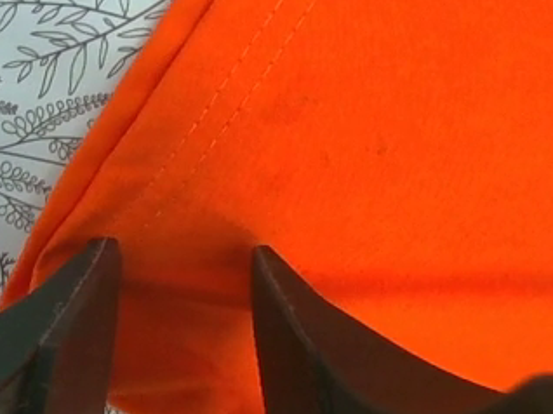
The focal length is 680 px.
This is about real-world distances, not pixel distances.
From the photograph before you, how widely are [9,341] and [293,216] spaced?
77 mm

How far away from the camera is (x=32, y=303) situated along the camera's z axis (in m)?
0.101

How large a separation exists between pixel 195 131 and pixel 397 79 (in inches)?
1.70

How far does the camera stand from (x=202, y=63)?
0.454 feet

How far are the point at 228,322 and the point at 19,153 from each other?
0.060 m

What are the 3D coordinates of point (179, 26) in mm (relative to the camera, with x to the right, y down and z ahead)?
(-20, -37, 137)

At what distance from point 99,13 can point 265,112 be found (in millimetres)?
40

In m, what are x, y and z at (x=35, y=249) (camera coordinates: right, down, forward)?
(-0.053, 0.010, 0.146)

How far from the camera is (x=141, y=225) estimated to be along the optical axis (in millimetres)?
147

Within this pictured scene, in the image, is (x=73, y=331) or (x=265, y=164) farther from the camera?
(x=265, y=164)

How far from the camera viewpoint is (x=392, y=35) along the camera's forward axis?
0.142m

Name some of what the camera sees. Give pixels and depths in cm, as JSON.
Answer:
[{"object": "orange t-shirt", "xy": [459, 49], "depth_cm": 14.5}]

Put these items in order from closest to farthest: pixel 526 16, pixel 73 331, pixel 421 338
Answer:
1. pixel 73 331
2. pixel 526 16
3. pixel 421 338

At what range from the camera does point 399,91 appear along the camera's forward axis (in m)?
0.146

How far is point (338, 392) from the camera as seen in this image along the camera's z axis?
74 millimetres

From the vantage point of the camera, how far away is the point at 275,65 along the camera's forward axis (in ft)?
0.461

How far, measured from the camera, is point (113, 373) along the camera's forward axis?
0.513 ft
